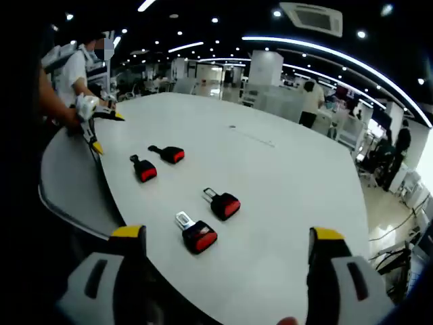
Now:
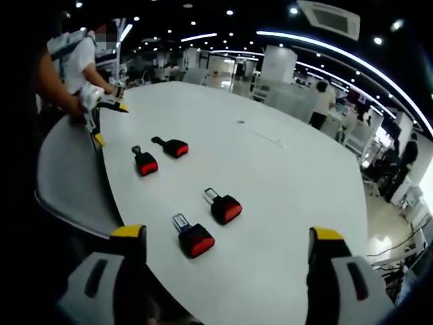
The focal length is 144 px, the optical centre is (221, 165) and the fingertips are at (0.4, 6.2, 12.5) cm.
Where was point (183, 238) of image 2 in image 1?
[186, 235]
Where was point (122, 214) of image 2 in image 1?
[124, 218]
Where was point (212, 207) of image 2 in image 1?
[212, 205]
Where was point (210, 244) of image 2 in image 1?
[213, 240]
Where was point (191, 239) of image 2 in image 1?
[194, 236]
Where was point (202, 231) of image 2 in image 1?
[204, 227]
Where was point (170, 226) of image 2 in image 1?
[173, 225]
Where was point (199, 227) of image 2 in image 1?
[202, 224]
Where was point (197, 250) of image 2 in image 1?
[201, 246]
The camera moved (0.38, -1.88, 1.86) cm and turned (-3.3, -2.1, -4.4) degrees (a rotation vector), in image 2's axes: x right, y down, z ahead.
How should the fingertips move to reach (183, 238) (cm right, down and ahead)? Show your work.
Same point in image 1: (186, 235)
Lens distortion: too large to triangulate
Depth by eye ≈ 20.7 cm
Right of the camera ≈ -6.3 cm
Down from the camera ≈ 11.9 cm
From the fingertips = (right, down, depth) − fingertips = (-6.3, 11.9, 20.7) − (0.4, 6.2, 12.5) = (-6.7, 5.7, 8.2) cm
Between the fingers? no
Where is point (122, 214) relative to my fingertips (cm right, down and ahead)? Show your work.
Same point in image 1: (124, 218)
Lens distortion: too large to triangulate
Depth by eye ≈ 23.3 cm
Right of the camera ≈ -20.6 cm
Down from the camera ≈ 10.2 cm
From the fingertips = (right, down, depth) − fingertips = (-20.6, 10.2, 23.3) − (0.4, 6.2, 12.5) = (-21.0, 4.0, 10.8) cm
Between the fingers? no
